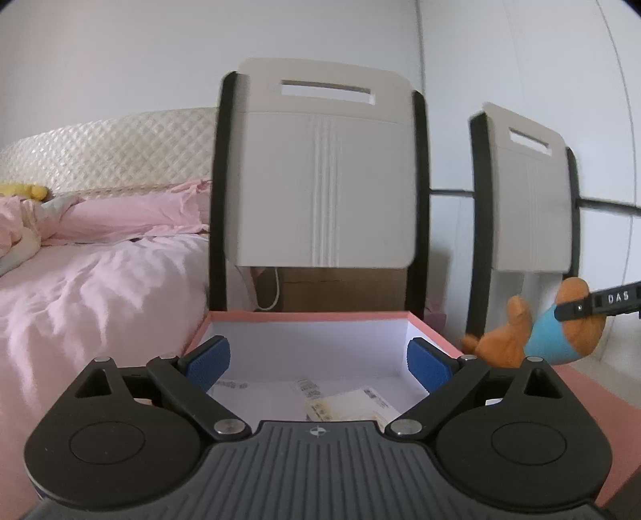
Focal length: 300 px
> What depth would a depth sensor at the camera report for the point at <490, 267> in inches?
18.8
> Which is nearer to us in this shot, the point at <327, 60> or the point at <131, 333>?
point at <131, 333>
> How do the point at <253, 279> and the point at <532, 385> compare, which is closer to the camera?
point at <532, 385>
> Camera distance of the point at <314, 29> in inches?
43.7
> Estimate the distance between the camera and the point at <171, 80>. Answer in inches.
41.2
